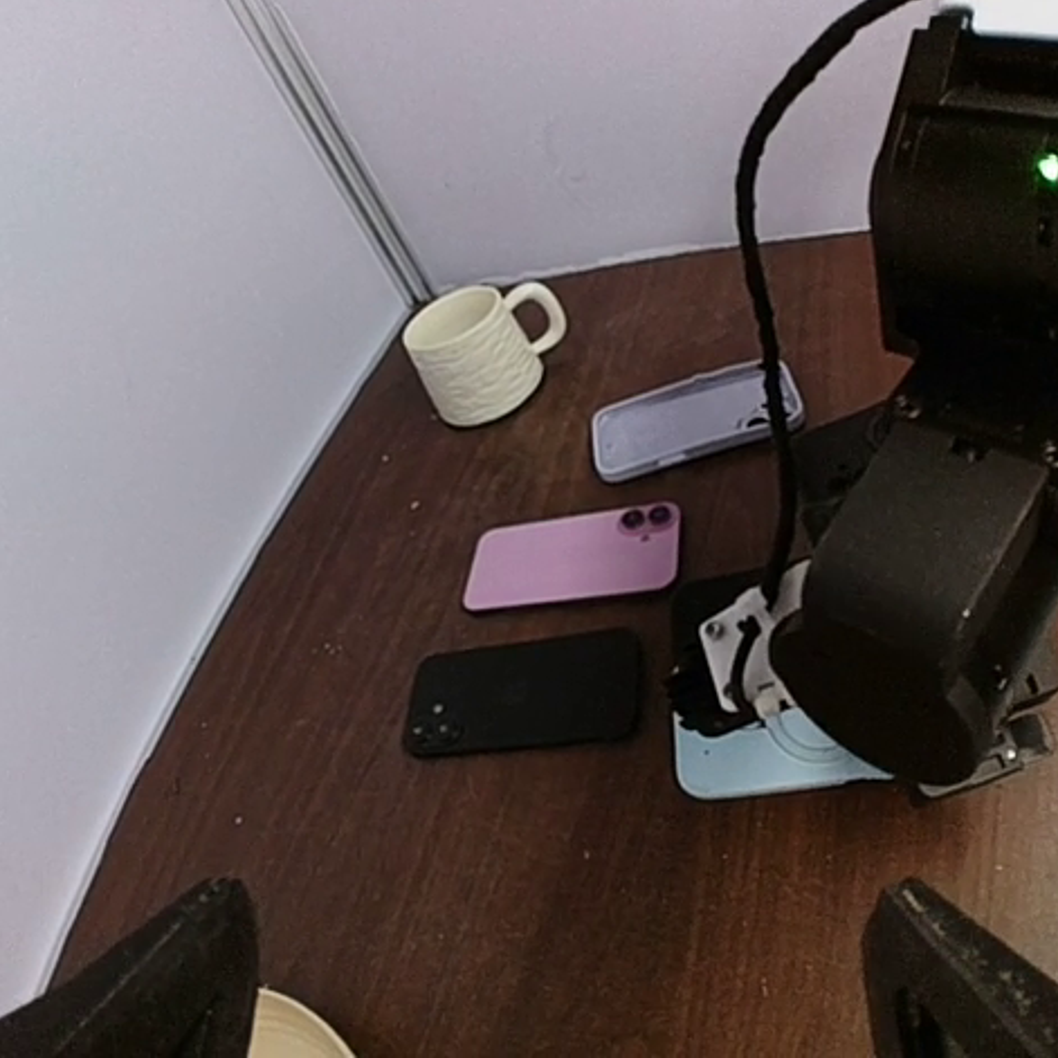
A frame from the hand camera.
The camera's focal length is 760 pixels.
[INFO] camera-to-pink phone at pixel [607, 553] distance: 19 inches
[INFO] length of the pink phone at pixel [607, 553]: 6 inches
